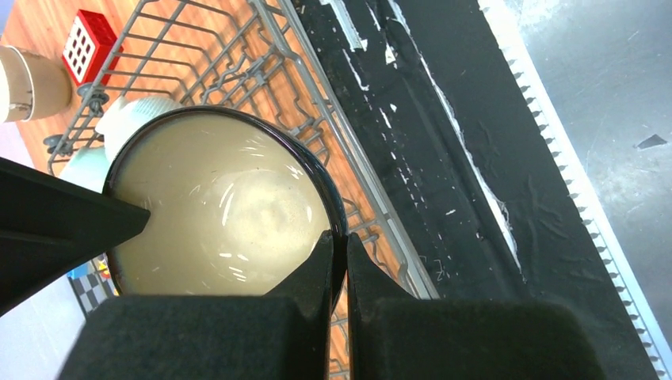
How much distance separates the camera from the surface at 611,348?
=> 255 mm.
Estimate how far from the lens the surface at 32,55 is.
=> 527 mm.
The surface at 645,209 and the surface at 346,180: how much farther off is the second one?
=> 116 mm.
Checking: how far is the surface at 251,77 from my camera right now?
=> 377 mm.
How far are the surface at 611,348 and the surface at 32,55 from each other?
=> 810 mm.
